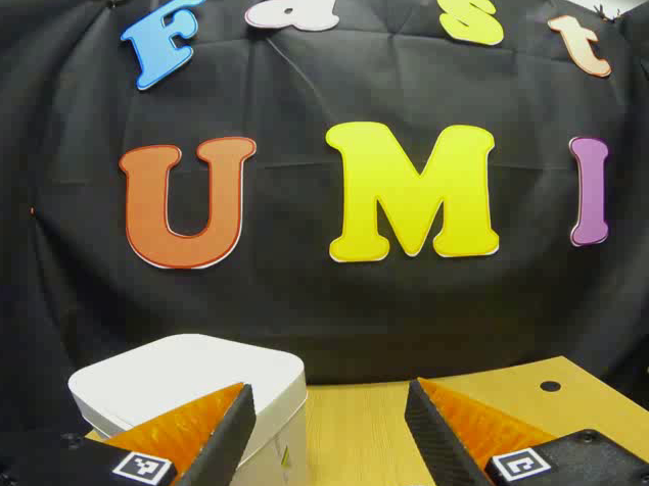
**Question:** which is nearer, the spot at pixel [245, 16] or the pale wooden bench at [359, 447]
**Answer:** The pale wooden bench at [359, 447]

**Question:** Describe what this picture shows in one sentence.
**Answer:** A gripper with orange-backed fingers is over a pale wooden table beside a white container, in front of a black cloth decorated with colourful letters.

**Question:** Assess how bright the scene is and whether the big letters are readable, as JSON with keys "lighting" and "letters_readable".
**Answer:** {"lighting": "well lit", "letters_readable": true}

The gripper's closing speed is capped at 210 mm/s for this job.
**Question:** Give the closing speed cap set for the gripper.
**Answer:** 210 mm/s

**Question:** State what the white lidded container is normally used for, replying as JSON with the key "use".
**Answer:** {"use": "holding or storing things"}

